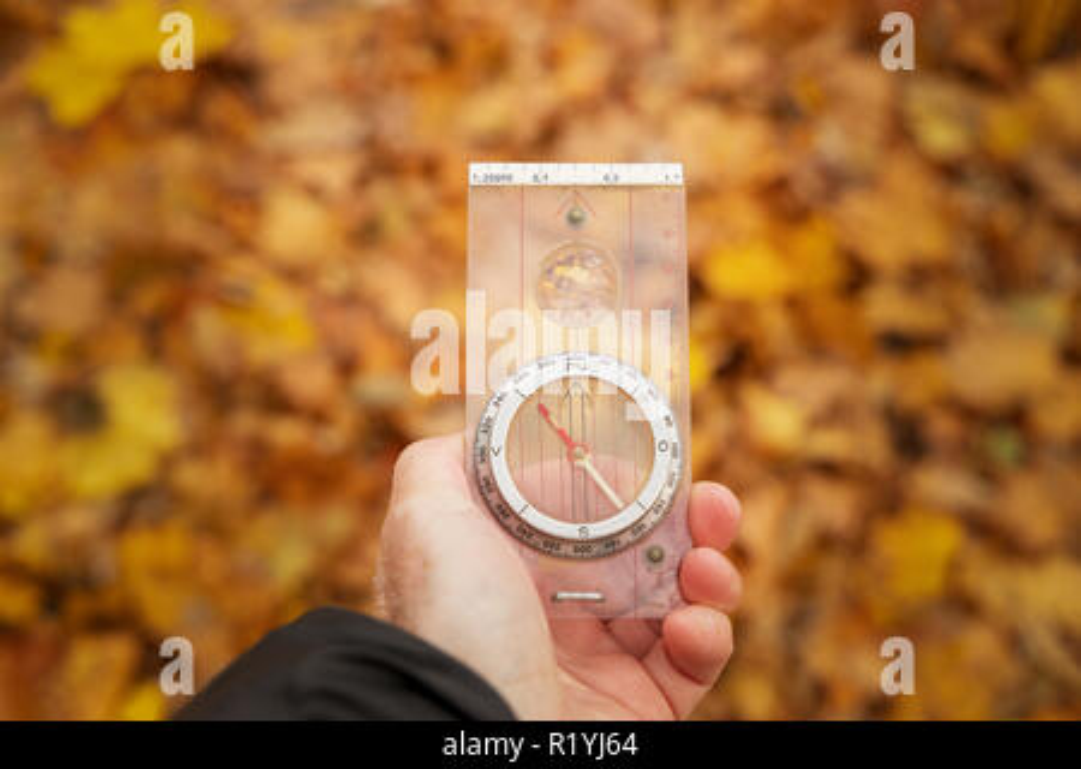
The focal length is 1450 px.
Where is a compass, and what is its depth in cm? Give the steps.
Position in the image: (582, 380)
Endpoints: (563, 164), (601, 616)
Size in the image = sqrt((601 - 563)^2 + (616 - 164)^2) = 454 px
True size ≈ 11.9 cm
Distance = focal length * true size / size in the image = 1450 * 11.9 / 454 = 38.0 cm
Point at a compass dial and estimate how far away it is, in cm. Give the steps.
Position in the image: (577, 455)
Endpoints: (481, 419), (673, 491)
Size in the image = sqrt((673 - 481)^2 + (491 - 419)^2) = 205 px
True size ≈ 5.3 cm
Distance = focal length * true size / size in the image = 1450 * 5.3 / 205 = 37.5 cm
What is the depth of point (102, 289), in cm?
47.5
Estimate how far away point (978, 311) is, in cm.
47.1
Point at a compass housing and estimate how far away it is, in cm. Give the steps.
Position in the image: (553, 525)
Endpoints: (476, 433), (678, 486)
Size in the image = sqrt((678 - 476)^2 + (486 - 433)^2) = 209 px
True size ≈ 5.4 cm
Distance = focal length * true size / size in the image = 1450 * 5.4 / 209 = 37.5 cm
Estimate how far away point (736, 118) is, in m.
0.49
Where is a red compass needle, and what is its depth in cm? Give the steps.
Position in the image: (580, 457)
Endpoints: (536, 404), (620, 508)
Size in the image = sqrt((620 - 536)^2 + (508 - 404)^2) = 134 px
True size ≈ 3.5 cm
Distance = focal length * true size / size in the image = 1450 * 3.5 / 134 = 37.9 cm
